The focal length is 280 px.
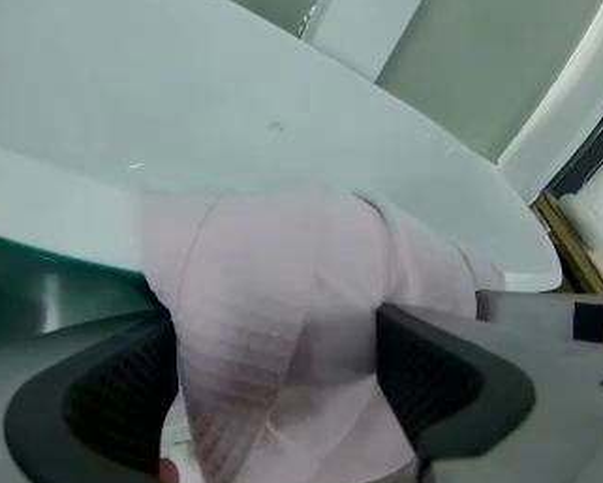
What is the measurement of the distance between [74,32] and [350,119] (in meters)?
0.690

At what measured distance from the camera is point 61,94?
16.51 inches

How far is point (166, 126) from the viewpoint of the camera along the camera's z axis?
1.868ft

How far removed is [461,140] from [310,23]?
2.538 feet

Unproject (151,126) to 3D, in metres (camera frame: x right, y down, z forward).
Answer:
(-0.346, -0.251, 0.555)

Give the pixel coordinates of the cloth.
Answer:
(280, 333)

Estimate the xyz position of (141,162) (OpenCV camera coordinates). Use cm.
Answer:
(-37.9, -17.4, 58.9)

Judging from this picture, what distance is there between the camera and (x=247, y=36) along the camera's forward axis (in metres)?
0.507

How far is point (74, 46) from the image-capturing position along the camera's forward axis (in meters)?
0.378

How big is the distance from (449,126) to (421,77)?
25.2 cm

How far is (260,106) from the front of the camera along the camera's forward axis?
0.615m

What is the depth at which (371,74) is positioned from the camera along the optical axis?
0.652 meters

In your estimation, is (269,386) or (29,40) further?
(29,40)

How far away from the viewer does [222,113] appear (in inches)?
23.59

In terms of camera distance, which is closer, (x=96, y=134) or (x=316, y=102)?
(x=96, y=134)

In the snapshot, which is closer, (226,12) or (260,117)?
(226,12)

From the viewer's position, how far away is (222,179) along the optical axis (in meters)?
0.704

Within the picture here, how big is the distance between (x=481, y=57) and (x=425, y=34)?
0.242 metres
